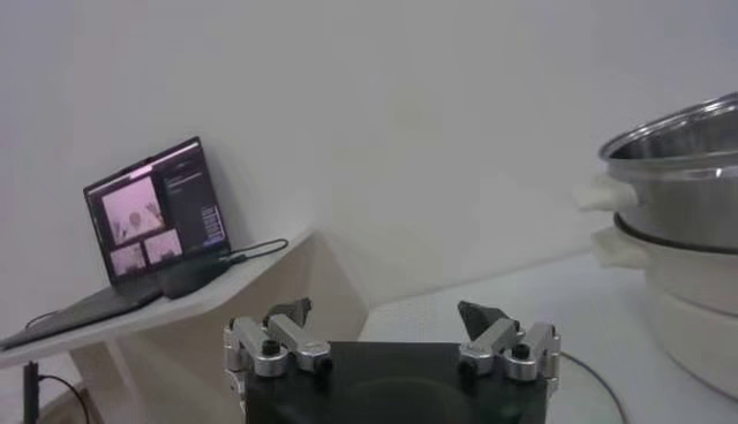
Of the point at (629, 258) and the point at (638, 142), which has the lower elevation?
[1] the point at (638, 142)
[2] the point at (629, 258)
2
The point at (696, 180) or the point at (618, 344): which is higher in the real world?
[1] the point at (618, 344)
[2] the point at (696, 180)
2
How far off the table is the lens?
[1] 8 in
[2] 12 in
2
